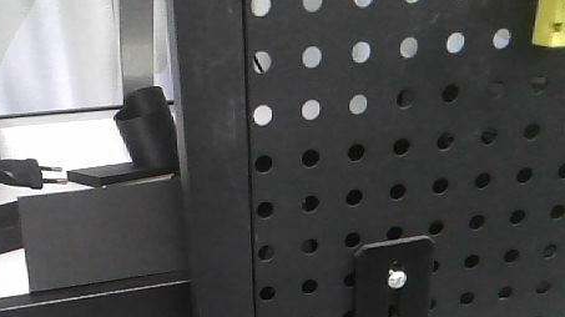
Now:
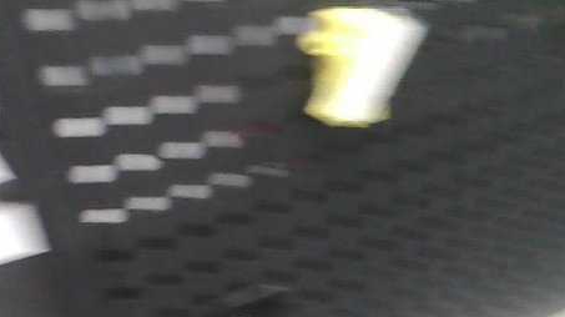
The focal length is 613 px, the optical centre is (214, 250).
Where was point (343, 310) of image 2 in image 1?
[491, 280]
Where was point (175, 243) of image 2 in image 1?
[316, 162]
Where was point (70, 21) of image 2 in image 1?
out of view
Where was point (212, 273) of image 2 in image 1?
[351, 206]
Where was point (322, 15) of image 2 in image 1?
out of view
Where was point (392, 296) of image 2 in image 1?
[550, 275]
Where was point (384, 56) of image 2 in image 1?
out of view
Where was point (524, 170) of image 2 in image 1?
out of view
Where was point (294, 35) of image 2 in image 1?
out of view
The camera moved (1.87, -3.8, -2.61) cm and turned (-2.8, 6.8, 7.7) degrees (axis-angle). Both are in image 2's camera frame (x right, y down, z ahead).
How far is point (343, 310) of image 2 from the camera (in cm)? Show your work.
Same point in image 1: (491, 280)
Lens distortion: small
Corrected for the turn = (491, 280) rotated by (2.8, -6.8, -7.7) degrees = (407, 218)
Disparity in y = 218 - 310 = -92 px
Pixels from centre = 218 - 250 = -32 px
Depth = (focal length * move down - pixels from centre * move ahead) / disparity = (613 * (-3.8) - (-32) * (-2.61)) / (-92) = (-2329.4 - 83.52) / (-92) = -2412.92 / (-92) = 26.2 cm
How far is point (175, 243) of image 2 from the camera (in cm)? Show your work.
Same point in image 1: (316, 162)
Lens distortion: small
Corrected for the turn = (316, 162) rotated by (2.8, -6.8, -7.7) degrees = (228, 124)
Disparity in y = 124 - 243 = -119 px
Pixels from centre = 124 - 250 = -126 px
Depth = (focal length * move down - pixels from centre * move ahead) / disparity = (613 * (-3.8) - (-126) * (-2.61)) / (-119) = (-2329.4 - 328.86) / (-119) = -2658.26 / (-119) = 22.3 cm
